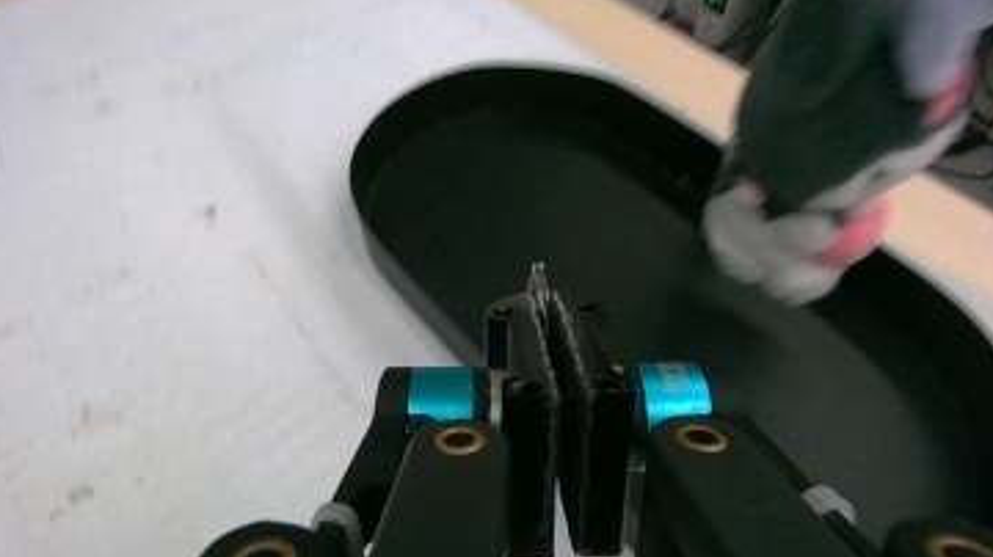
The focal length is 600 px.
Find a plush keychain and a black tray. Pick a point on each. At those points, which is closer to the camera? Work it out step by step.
Plush keychain: pixel (850, 117), depth ~ 15.1 cm
Black tray: pixel (522, 166), depth ~ 31.4 cm
Compare the depths: 15.1 < 31.4
Closer to the camera: plush keychain
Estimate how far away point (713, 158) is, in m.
0.284
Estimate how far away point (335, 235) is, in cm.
29.0
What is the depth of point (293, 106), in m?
0.351
